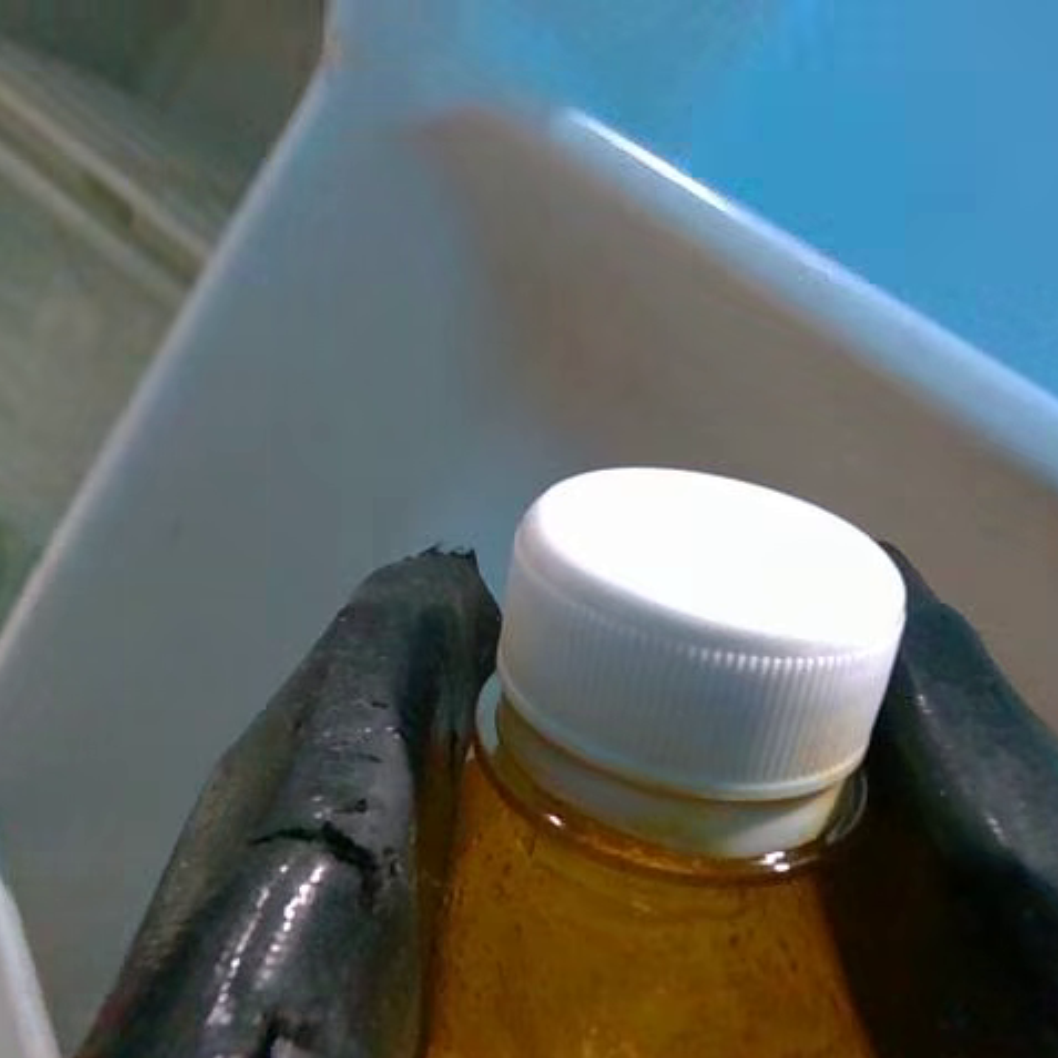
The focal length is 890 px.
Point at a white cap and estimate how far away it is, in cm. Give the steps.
Location: (702, 595)
Edges: (509, 582), (884, 684)
Span in pixels = √((884 - 509)² + (684 - 582)²) = 389 px
Physical span ≈ 2.8 cm
Distance from the camera = focal length · physical span / span in pixels = 890 · 2.8 / 389 = 6.4 cm
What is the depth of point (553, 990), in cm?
6.6
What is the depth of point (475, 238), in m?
0.16
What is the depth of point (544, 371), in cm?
15.6
